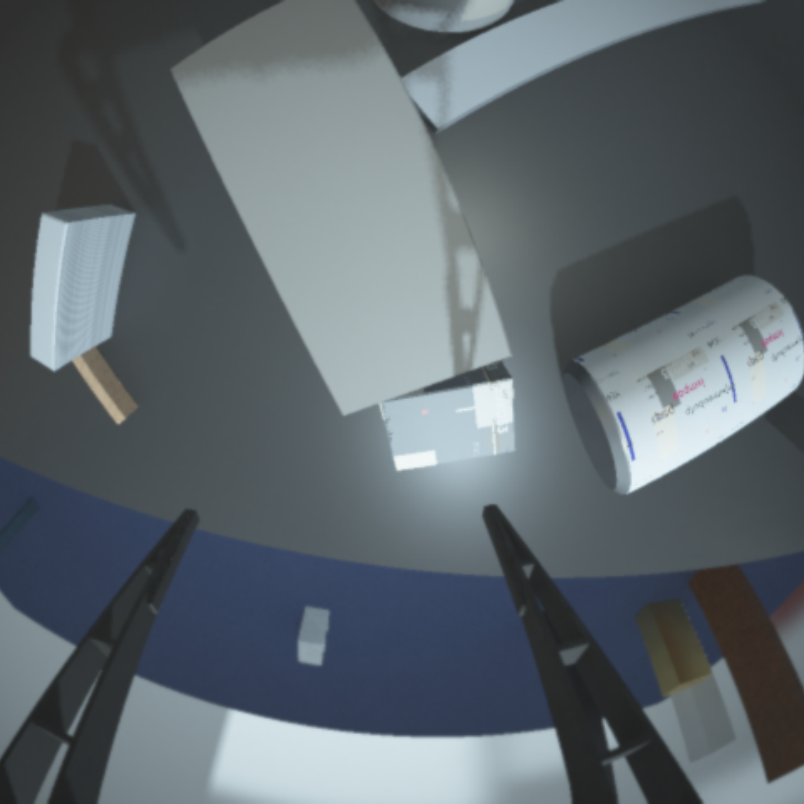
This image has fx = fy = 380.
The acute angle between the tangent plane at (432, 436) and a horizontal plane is 0°.
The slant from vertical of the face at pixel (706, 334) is 26°.
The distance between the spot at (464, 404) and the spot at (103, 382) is 20 cm.
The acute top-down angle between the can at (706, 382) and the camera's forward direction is 63°.
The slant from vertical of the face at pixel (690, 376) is 47°.
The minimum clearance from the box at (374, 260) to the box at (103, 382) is 14 cm.
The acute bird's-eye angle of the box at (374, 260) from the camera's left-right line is 68°.
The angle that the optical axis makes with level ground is 62°.
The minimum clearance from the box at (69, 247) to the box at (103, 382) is 1 cm.
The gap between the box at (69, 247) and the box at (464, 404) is 15 cm.
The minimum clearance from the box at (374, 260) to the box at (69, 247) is 7 cm.
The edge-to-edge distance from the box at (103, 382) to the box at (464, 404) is 15 cm.
